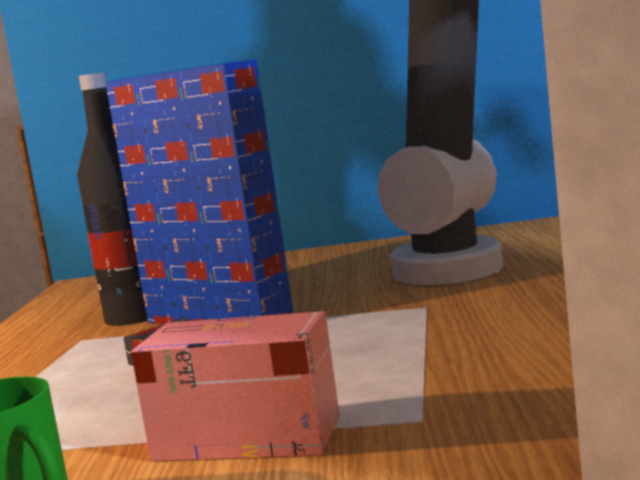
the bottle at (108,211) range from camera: 105.7 cm
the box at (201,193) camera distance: 97.6 cm
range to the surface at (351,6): 134.5 cm
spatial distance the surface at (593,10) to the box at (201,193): 58.1 cm
